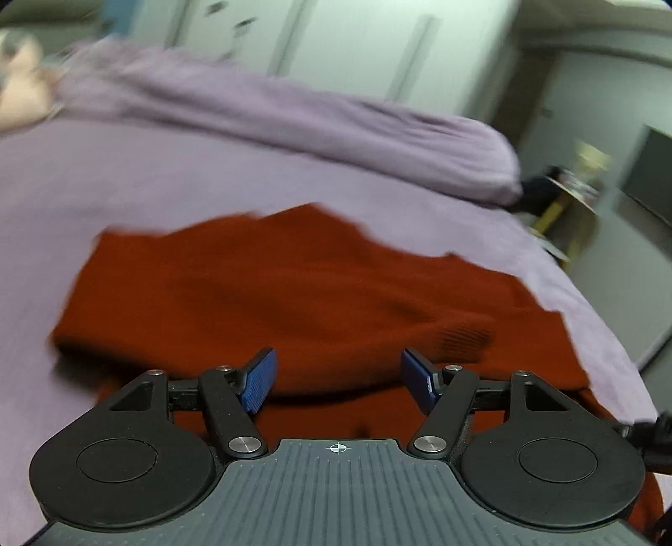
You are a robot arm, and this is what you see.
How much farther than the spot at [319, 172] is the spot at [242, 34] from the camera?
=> around 931 millimetres
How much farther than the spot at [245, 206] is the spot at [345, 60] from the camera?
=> around 1275 millimetres
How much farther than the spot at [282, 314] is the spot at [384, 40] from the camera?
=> around 1348 millimetres
